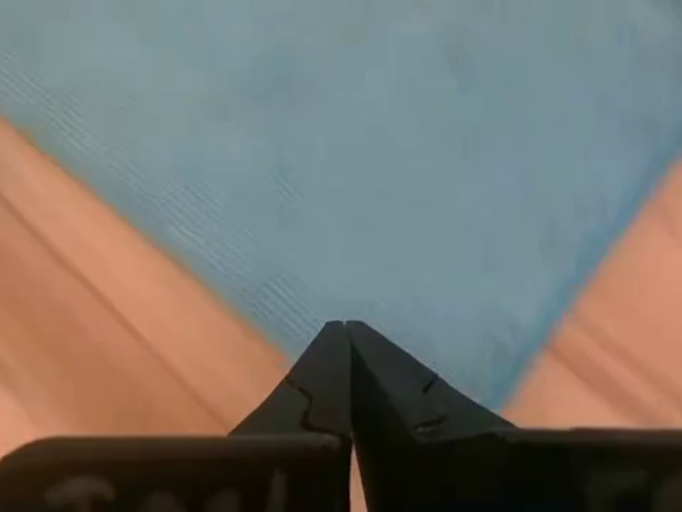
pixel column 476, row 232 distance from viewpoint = 136 mm.
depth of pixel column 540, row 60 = 142 mm.
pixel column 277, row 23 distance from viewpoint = 142 mm.
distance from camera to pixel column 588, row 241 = 136 mm.
